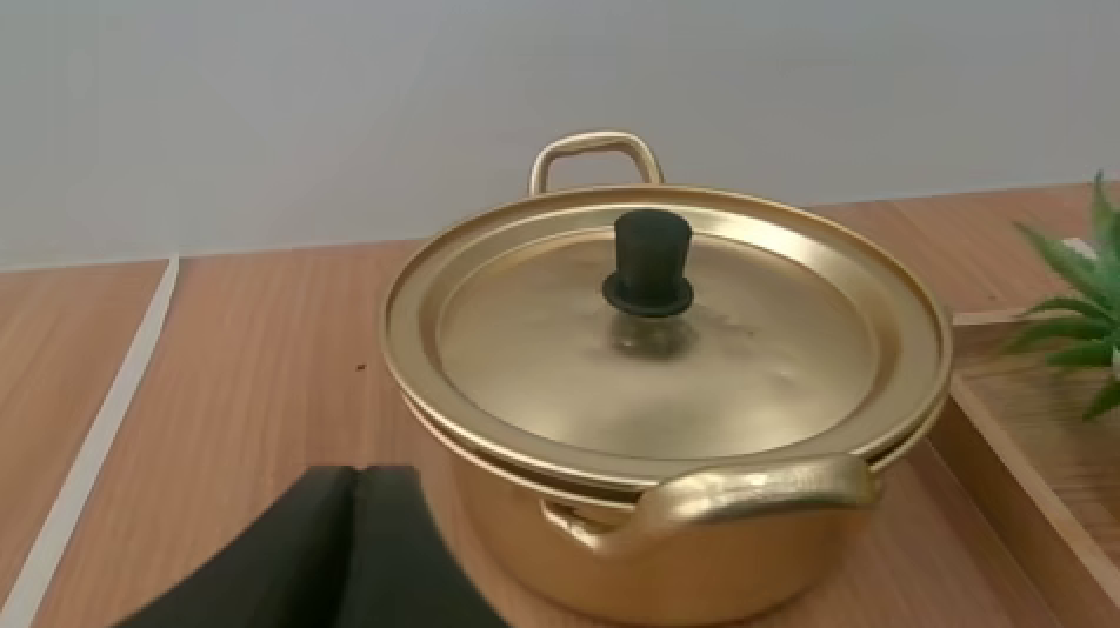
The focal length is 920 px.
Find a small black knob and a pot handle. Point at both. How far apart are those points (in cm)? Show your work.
Small black knob: pixel (648, 288), depth ≈ 27.5 cm
Pot handle: pixel (716, 495), depth ≈ 20.6 cm
Difference across the image ≈ 4.6 cm
Depth difference = 27.5 - 20.6 = 6.9 cm
Straight-line distance = √(difference across the image² + depth difference²) = √(4.6² + 6.9²) = 8.3 cm
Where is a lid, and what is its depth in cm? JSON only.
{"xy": [622, 337], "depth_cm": 26.7}
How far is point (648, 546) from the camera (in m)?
0.226
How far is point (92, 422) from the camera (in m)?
0.378
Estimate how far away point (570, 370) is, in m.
0.260
